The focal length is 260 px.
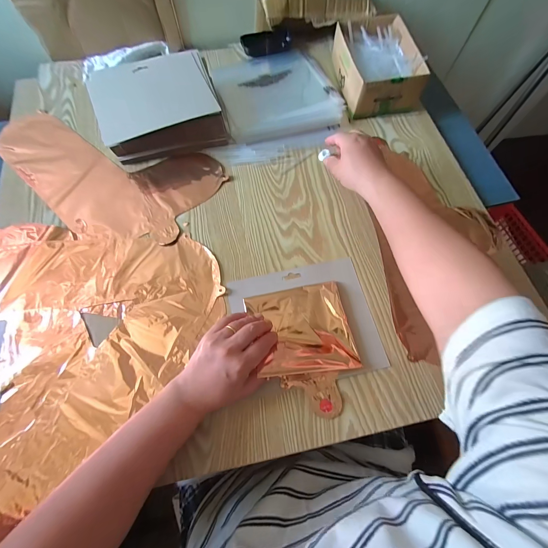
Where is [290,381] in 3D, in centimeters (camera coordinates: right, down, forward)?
(2.1, 13.9, 34.3)

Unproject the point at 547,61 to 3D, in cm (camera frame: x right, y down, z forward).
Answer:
(84.3, -65.7, 81.8)

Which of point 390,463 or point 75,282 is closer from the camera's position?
point 75,282

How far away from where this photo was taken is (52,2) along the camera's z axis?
1.681 ft

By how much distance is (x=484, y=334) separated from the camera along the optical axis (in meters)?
0.223

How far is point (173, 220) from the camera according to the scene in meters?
0.439

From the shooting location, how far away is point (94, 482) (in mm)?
243

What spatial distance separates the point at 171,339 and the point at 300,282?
0.198 meters

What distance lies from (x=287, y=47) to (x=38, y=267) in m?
0.674

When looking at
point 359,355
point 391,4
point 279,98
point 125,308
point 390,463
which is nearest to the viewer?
point 359,355

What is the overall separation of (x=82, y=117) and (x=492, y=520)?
79.8 cm

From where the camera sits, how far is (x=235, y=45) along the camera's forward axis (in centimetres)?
61.8

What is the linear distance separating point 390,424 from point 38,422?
0.437m

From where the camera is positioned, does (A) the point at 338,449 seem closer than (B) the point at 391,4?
Yes

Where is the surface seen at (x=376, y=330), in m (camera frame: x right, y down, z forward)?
(0.142, 0.079, 0.368)

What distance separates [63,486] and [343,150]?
0.497 metres

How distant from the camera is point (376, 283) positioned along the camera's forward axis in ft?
1.298

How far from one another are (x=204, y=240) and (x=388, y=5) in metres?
0.949

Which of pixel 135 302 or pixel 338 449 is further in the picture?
pixel 338 449

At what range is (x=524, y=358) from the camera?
0.193 meters

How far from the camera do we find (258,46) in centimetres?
58.8

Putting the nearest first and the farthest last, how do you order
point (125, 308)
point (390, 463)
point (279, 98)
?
1. point (125, 308)
2. point (390, 463)
3. point (279, 98)

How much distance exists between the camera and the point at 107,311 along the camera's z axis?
382mm
